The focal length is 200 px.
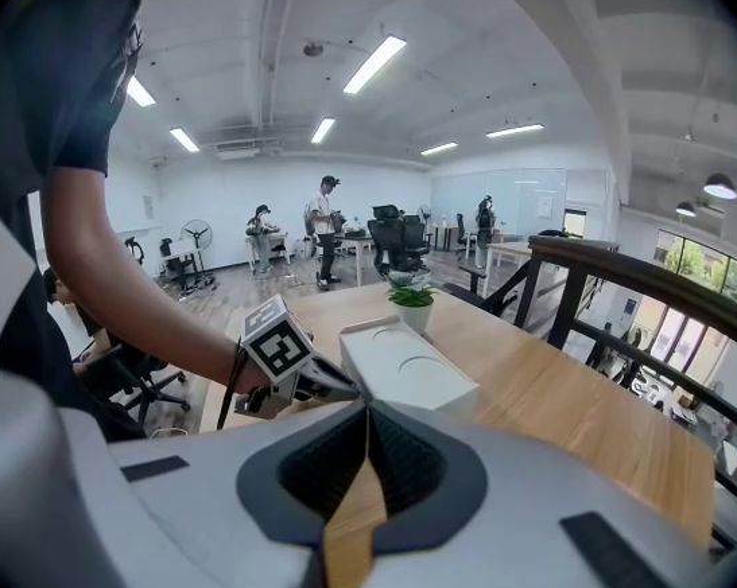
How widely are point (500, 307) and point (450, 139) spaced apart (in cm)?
592.3

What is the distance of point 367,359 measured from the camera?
1.119 feet

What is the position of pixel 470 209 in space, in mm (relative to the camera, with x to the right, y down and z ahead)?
(2865, -2387, 5131)

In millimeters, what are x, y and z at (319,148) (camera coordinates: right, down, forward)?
(-1243, -3770, 4548)

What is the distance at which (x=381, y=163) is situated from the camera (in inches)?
211.65

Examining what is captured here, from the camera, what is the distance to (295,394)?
0.879 ft

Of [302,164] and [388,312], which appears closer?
[388,312]

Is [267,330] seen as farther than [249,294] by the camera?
No

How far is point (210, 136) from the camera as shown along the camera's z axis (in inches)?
125.70

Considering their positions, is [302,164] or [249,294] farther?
[302,164]

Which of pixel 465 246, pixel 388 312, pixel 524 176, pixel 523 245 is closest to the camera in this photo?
pixel 388 312

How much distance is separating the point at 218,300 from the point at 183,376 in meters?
1.869

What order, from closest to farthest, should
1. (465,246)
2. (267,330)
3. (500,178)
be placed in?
(267,330), (500,178), (465,246)

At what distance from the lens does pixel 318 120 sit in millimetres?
3803

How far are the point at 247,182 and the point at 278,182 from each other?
77.3cm

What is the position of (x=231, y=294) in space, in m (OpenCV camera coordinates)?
(-2.342, -0.008, 3.078)

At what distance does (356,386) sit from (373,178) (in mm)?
6191

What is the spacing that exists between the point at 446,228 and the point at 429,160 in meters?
2.391

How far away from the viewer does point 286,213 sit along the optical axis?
4.809m

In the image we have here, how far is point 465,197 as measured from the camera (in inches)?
204.86

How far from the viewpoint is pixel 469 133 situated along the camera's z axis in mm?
4421

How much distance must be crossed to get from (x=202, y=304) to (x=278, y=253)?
264.9 centimetres

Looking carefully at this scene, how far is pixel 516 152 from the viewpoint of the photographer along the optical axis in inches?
145.39
